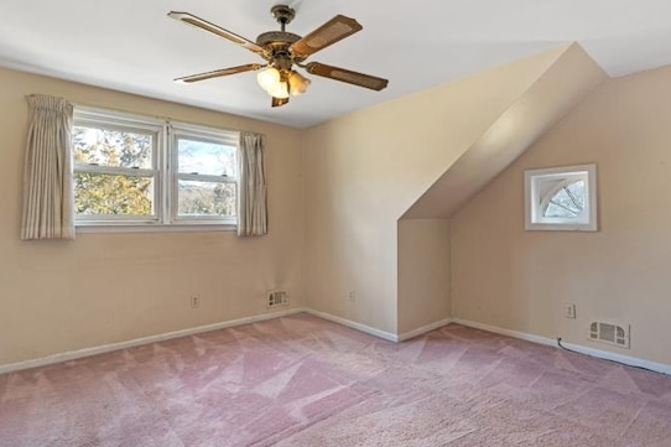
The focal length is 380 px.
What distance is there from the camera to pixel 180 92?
3590 millimetres

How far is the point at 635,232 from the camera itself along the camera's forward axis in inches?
117

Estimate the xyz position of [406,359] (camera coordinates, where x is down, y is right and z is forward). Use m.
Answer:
(1.16, 0.62, 3.25)

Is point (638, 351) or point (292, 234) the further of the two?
point (292, 234)

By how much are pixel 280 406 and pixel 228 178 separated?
266cm

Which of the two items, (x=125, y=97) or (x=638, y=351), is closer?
(x=638, y=351)

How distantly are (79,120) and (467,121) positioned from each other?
11.1 ft

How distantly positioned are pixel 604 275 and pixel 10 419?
4355 mm

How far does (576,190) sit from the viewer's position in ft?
11.4

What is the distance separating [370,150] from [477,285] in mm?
1857

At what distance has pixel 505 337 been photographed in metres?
3.75

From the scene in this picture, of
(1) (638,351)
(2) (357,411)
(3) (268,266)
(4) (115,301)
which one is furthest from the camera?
(3) (268,266)

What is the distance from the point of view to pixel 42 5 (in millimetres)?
2185

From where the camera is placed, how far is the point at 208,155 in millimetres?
4248

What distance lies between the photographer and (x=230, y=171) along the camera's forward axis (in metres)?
4.41

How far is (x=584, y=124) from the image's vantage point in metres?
3.20

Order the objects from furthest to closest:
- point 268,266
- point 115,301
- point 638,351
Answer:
point 268,266 → point 115,301 → point 638,351

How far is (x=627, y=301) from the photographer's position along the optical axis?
119 inches

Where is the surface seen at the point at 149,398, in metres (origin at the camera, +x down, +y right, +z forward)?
(1.17, -1.24, 2.63)

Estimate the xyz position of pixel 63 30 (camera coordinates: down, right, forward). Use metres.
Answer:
(-1.23, -1.72, 2.47)

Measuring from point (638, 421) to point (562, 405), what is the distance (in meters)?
0.39

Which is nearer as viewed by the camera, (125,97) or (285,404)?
(285,404)

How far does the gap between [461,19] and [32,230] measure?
3505 millimetres
